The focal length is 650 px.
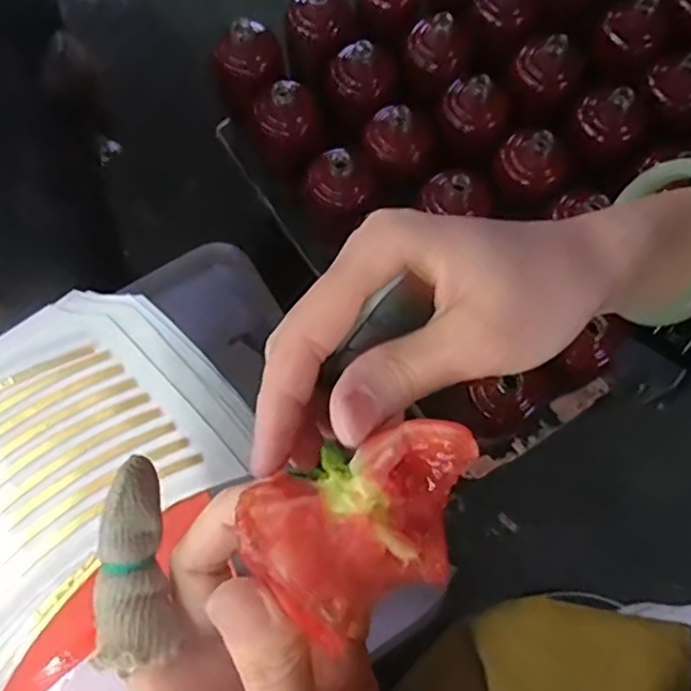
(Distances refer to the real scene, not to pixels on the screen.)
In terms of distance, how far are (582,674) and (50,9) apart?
1.472m

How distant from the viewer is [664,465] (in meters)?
1.438

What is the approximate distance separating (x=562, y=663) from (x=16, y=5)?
1472 millimetres

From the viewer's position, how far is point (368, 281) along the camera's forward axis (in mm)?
205

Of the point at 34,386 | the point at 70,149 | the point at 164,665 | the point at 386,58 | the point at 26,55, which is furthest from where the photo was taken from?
the point at 26,55

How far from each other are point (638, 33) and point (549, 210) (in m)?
0.246

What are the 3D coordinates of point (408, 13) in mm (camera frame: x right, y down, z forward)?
(77, -410, 796)

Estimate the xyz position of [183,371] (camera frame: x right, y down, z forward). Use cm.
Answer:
(-10.2, 1.7, 40.8)

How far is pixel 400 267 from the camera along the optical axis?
20.5 cm

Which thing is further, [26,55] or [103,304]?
[26,55]

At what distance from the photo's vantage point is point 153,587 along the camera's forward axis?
213 millimetres

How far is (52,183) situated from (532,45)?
74.3cm

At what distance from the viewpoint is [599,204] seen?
2.180 ft

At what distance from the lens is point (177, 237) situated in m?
1.192

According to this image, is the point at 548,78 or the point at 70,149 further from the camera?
the point at 70,149

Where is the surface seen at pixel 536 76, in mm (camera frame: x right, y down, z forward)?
(225, -317, 760)

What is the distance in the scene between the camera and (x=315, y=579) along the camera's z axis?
171 millimetres

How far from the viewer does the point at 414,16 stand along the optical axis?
2.617ft

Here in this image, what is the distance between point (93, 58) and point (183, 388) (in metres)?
1.066

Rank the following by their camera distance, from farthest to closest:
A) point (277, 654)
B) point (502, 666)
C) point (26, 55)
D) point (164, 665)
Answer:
point (26, 55) > point (502, 666) > point (164, 665) > point (277, 654)

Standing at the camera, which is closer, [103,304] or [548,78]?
[103,304]

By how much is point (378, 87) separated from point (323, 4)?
0.374 ft

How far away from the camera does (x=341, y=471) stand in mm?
193
